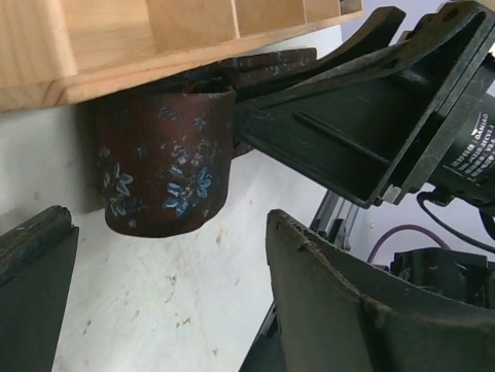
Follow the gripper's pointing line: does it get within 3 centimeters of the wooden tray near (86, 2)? no
